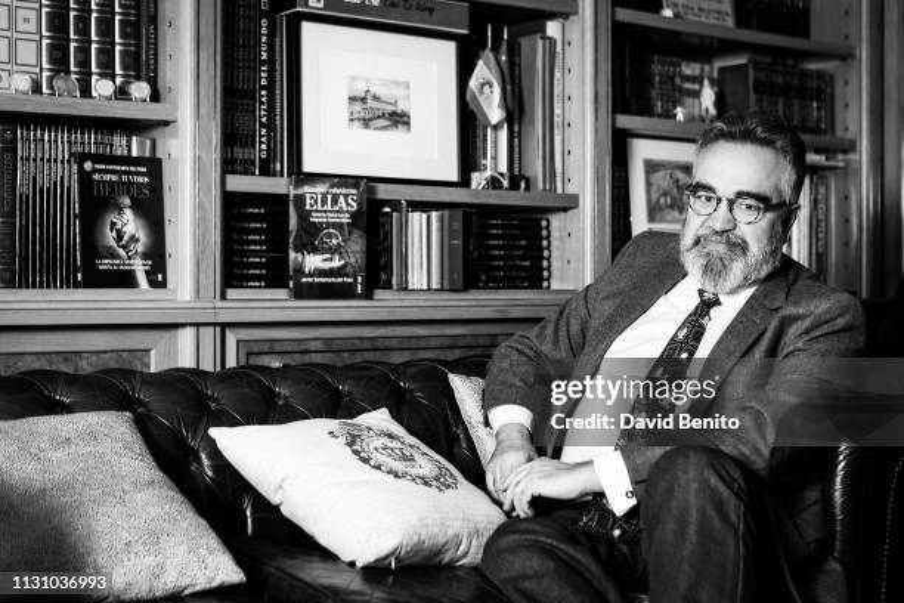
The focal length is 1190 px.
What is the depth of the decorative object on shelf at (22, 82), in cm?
250.8
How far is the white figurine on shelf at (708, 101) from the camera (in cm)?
361.7
